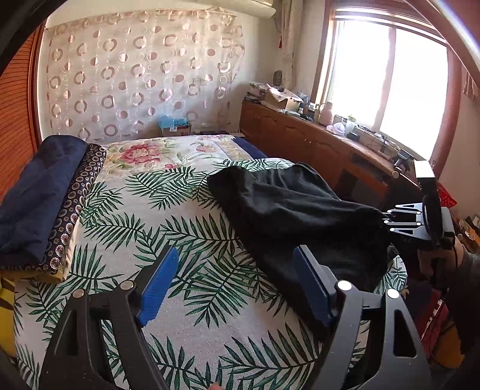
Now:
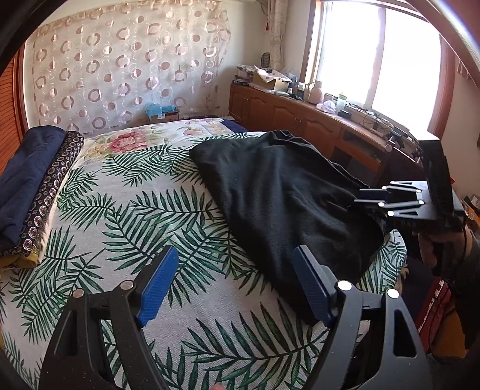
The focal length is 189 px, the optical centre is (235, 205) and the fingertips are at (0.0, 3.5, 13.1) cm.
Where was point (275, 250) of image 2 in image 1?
[293, 274]
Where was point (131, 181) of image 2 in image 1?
[159, 204]
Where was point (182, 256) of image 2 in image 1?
[217, 282]
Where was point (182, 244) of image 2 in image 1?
[215, 270]
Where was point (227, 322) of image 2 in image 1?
[258, 338]
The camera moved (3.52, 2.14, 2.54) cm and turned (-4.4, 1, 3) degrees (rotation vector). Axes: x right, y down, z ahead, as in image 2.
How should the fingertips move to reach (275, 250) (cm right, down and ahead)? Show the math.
Match in image 1: (293, 274)
Lens distortion: too large to triangulate
Depth ≈ 19.0 cm
Right of the camera ≈ 4.2 cm
Down from the camera ≈ 4.8 cm
From the fingertips = (right, down, depth) - fingertips = (4.2, 4.8, 19.0) - (0.0, 3.5, 13.1) = (4.2, 1.3, 5.9) cm
Would closing now pinch that exact spot? no
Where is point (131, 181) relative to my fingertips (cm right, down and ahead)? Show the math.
Match in image 1: (159, 204)
Lens distortion: too large to triangulate
Depth ≈ 27.5 cm
Right of the camera ≈ -17.0 cm
Down from the camera ≈ -3.9 cm
From the fingertips = (right, down, depth) - fingertips = (-17.0, -3.9, 27.5) - (0.0, 3.5, 13.1) = (-17.0, -7.4, 14.4) cm
Would closing now pinch that exact spot? no
